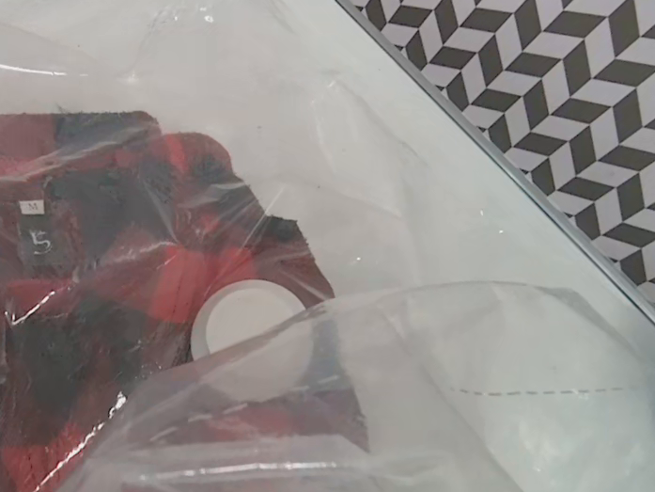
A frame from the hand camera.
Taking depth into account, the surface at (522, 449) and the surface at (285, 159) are 8.4 inches apart.
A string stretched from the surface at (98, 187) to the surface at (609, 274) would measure 16.6 inches.
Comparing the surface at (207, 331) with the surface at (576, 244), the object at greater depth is the surface at (576, 244).
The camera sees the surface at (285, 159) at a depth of 17.4 inches.
